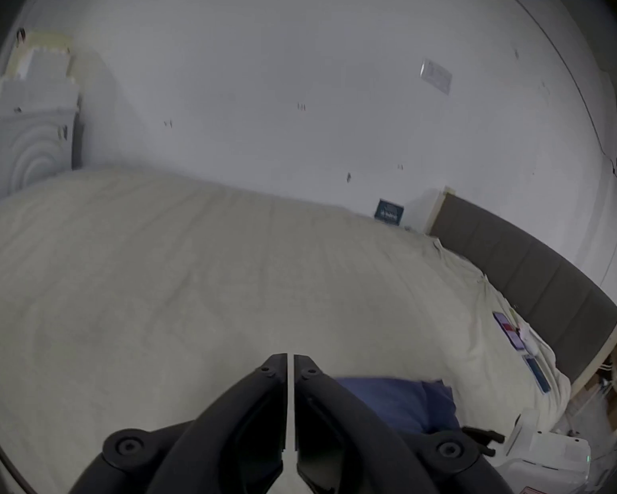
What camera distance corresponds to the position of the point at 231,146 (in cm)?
100.2

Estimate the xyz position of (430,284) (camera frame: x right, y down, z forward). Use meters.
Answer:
(0.380, 0.112, 0.630)

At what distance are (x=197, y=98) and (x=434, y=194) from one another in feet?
4.68

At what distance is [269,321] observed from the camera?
32.8 centimetres

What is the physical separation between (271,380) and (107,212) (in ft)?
2.11

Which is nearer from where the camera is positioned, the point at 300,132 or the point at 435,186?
the point at 300,132

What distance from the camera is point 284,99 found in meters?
0.94

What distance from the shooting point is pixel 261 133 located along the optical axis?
1.00m

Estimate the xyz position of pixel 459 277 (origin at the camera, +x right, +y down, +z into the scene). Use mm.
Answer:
(591, 110, 757)

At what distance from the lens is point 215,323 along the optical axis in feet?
0.94

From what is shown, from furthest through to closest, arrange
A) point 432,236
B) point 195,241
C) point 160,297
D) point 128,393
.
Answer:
point 432,236 > point 195,241 > point 160,297 > point 128,393

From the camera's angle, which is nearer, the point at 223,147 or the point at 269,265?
the point at 269,265

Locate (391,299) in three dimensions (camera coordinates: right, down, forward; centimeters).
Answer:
(19.4, 11.9, 49.2)

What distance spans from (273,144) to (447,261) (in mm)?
964

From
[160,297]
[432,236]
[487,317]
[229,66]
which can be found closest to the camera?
[160,297]

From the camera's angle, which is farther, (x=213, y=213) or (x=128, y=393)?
(x=213, y=213)

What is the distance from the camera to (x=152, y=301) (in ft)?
0.90

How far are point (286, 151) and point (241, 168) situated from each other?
0.786ft

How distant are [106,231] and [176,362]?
375 millimetres

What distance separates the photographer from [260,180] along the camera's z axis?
1098mm

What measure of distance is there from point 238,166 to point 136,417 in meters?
1.09

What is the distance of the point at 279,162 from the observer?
3.522 ft

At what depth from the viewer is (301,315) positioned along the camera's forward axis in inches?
14.28
